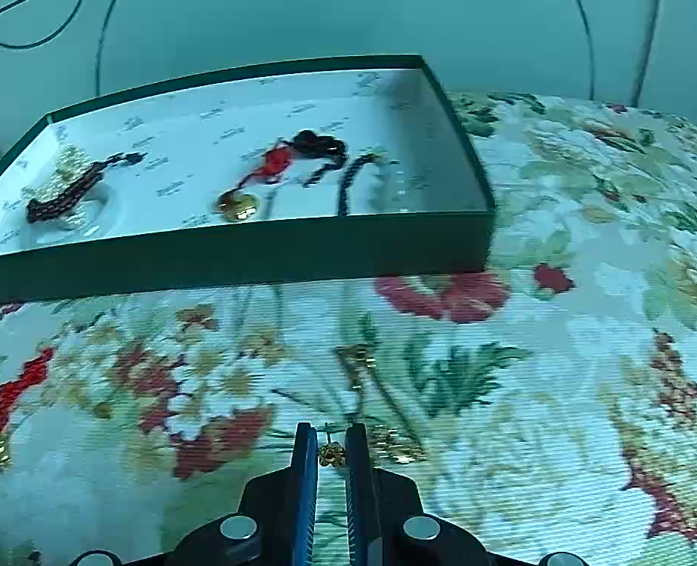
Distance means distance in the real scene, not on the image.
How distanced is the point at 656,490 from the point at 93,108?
46.0 cm

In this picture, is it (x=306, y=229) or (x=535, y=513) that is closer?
(x=535, y=513)

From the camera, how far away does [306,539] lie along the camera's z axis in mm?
77

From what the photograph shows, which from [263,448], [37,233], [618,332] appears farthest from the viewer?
[37,233]

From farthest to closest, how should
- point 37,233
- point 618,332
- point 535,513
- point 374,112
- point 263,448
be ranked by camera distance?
point 374,112 > point 37,233 > point 618,332 > point 263,448 > point 535,513

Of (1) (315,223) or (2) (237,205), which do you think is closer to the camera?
(1) (315,223)

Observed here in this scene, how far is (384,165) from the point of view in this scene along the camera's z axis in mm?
269

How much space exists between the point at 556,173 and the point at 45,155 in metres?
0.409

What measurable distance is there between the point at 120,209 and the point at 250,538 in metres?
0.249

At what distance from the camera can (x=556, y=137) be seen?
310mm

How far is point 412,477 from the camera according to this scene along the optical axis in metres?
0.144

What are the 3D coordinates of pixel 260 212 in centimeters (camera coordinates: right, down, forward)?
(-4.8, -3.9, 24.7)

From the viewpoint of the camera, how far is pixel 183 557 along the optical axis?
6.4cm

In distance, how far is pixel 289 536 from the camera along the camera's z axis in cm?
7.6

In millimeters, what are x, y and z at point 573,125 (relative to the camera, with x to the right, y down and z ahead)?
(182, -131, 327)

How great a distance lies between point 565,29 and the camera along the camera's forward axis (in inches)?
14.26

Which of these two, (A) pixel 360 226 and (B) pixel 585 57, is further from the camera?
(B) pixel 585 57

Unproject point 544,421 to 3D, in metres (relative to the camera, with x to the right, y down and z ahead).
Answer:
(0.073, 0.050, 0.155)

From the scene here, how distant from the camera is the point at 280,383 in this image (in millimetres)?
173

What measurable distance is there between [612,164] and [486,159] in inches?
3.95

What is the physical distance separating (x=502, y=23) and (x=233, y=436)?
0.406 metres

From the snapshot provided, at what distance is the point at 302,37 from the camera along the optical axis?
0.370 meters

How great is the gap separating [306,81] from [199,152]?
4.15 inches
